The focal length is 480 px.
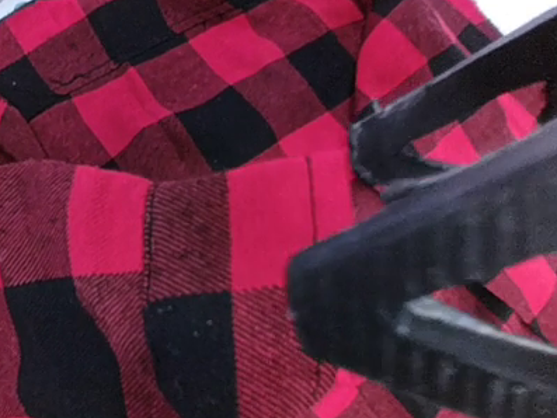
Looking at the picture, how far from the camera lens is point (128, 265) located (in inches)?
3.58

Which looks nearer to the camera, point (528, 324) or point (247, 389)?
point (247, 389)

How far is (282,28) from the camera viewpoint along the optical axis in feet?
0.88

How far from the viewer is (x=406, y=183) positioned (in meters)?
0.13

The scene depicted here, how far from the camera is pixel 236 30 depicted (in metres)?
0.26

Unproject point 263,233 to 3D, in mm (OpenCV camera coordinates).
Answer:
(-3, 5, 88)

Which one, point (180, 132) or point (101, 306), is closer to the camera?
point (101, 306)

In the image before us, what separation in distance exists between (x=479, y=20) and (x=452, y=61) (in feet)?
0.30

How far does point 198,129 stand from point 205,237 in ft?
0.49

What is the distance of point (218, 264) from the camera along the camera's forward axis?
0.09m

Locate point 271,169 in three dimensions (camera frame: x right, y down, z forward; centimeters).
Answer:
(-0.1, -0.8, 9.4)

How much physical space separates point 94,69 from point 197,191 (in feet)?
0.56

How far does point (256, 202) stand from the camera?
0.09m

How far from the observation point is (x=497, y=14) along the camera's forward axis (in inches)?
13.88

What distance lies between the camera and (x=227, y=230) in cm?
8.9

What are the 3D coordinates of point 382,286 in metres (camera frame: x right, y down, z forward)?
(0.012, 0.009, 0.054)

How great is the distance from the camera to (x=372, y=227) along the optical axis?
0.06 metres

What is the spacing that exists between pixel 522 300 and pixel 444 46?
14.6 centimetres

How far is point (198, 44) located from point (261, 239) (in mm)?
196

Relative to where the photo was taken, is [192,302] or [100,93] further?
[100,93]

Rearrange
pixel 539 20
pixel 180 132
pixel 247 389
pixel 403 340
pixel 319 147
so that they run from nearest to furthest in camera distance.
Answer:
pixel 403 340, pixel 247 389, pixel 539 20, pixel 180 132, pixel 319 147

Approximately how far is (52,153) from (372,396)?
0.19 m

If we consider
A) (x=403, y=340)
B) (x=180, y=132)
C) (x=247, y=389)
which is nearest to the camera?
(x=403, y=340)
